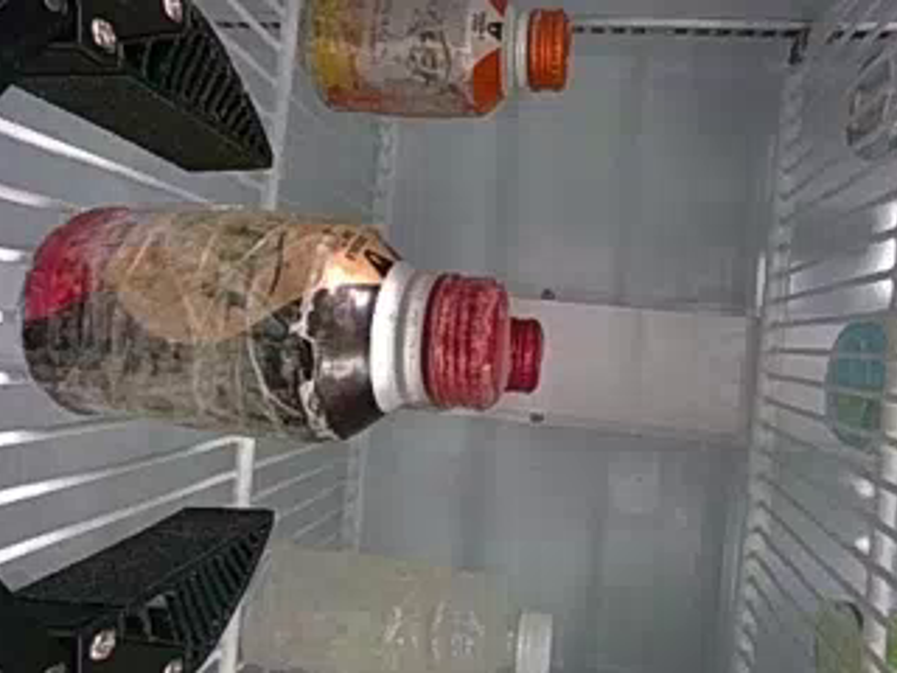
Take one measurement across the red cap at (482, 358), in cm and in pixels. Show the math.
Physical size ≈ 3.5 cm
Endpoints: (482, 279), (482, 408)
Apparent size = 408 - 279 = 129 px
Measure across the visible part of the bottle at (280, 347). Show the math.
Physical size ≈ 5.7 cm
Endpoints: (271, 433), (294, 218)
Apparent size = √((294 - 271)² + (433 - 218)²) = 216 px
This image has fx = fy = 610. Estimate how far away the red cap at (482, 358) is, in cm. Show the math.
Depth = focal length × physical size / apparent size = 610 × 3.5 / 129 = 16.6 cm
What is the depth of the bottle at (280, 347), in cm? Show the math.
Depth = focal length × physical size / apparent size = 610 × 5.7 / 216 = 16.1 cm
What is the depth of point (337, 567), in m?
0.311
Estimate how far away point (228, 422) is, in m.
0.159
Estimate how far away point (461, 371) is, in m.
0.158
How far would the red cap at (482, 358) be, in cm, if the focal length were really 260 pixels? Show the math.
Depth = focal length × physical size / apparent size = 260 × 3.5 / 129 = 7.1 cm
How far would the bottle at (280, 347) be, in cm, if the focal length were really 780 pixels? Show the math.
Depth = focal length × physical size / apparent size = 780 × 5.7 / 216 = 20.6 cm
